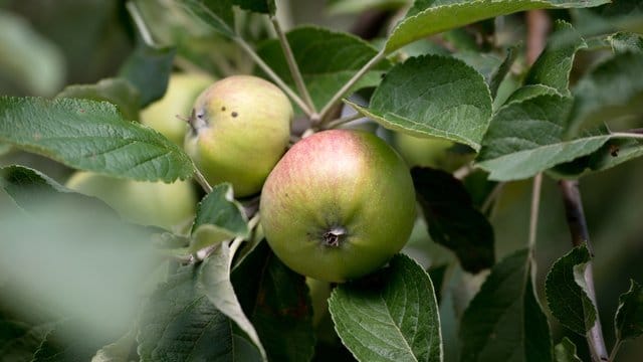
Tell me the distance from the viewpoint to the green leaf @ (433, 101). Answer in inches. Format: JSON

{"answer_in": 20.9}

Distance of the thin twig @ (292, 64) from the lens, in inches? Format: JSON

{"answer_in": 23.2}

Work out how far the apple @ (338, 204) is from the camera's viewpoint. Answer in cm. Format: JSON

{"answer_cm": 50.8}

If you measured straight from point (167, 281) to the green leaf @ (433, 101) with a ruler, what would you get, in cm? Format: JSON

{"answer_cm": 13.9}

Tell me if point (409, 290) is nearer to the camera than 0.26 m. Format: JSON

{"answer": false}

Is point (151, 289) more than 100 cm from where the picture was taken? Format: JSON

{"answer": false}

